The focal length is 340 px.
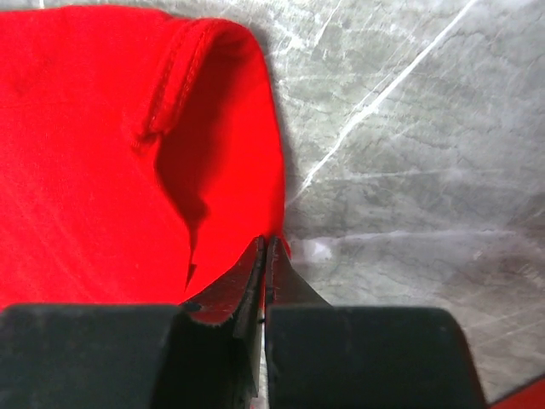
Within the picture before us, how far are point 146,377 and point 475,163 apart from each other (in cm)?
13.2

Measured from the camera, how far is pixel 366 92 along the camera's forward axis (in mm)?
124

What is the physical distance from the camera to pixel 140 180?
16.3cm

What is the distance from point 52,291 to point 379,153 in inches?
9.44

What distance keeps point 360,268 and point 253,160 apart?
74 mm

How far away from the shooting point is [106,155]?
0.535ft

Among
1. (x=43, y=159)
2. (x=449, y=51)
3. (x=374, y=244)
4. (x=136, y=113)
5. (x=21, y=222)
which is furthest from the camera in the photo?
(x=21, y=222)

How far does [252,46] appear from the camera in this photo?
4.76 inches

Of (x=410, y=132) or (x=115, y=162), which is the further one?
(x=115, y=162)

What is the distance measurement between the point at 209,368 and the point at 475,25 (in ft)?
0.402

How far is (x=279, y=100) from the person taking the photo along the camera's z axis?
13.4 cm

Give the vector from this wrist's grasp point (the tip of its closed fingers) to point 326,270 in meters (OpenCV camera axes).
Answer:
(0.029, 0.016, 0.019)

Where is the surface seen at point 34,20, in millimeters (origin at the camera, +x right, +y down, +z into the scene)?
(-101, -76, 138)

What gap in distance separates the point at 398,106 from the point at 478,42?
3.1 centimetres

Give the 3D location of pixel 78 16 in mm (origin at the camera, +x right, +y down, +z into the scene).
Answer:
(-79, -74, 131)

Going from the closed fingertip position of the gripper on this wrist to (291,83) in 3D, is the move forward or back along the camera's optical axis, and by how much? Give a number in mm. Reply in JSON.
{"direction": "back", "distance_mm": 20}

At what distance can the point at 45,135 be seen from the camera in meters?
0.167

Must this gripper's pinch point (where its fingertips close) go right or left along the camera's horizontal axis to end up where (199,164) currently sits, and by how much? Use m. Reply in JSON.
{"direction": "left", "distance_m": 0.030}

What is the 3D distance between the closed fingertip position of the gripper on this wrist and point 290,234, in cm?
1.8

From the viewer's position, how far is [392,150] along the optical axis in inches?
5.17

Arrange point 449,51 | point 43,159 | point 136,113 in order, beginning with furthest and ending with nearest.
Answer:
1. point 43,159
2. point 136,113
3. point 449,51

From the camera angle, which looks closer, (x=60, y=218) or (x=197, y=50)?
(x=197, y=50)

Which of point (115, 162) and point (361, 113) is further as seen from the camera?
point (115, 162)

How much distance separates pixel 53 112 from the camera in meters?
0.158

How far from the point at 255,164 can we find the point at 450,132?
0.077m

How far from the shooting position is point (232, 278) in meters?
0.097

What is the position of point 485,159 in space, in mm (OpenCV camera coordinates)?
(77, -16, 124)
